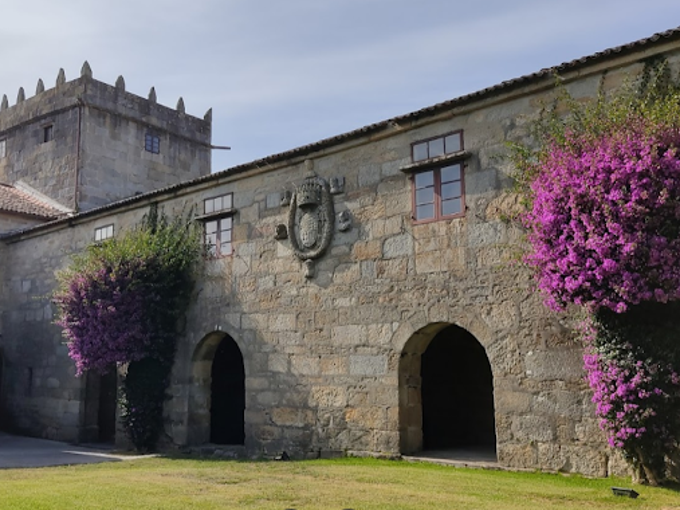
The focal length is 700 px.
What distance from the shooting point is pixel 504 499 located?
6.32 metres

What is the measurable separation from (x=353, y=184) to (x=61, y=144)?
14043 mm

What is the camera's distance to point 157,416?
12743mm

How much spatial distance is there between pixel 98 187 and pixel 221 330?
1089 cm

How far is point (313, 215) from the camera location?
426 inches

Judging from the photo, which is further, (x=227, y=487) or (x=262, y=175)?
(x=262, y=175)

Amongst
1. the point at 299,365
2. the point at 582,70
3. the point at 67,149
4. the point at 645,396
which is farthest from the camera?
the point at 67,149

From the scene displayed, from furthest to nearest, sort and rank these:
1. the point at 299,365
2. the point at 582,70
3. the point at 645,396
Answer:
the point at 299,365 → the point at 582,70 → the point at 645,396

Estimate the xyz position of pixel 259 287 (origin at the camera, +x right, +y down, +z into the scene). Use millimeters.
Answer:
(-1318, 539, 11535)

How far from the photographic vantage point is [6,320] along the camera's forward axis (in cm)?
1730

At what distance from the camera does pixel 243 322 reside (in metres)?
11.7

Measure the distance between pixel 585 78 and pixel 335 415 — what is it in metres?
5.67

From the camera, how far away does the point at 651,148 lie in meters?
6.66

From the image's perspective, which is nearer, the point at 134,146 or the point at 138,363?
the point at 138,363

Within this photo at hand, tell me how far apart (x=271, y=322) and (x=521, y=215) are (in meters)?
4.70

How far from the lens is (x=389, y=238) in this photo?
977 cm

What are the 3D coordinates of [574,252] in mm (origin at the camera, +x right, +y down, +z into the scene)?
(2385, -20, 7037)

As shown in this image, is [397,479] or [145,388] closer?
[397,479]

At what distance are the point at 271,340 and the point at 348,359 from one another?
1.67 meters

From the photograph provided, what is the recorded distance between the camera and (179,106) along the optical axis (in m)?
23.4

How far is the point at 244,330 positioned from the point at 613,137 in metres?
6.86

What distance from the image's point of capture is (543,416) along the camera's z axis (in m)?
7.98

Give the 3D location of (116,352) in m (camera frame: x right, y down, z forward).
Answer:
(-3.98, 1.73, 12.59)
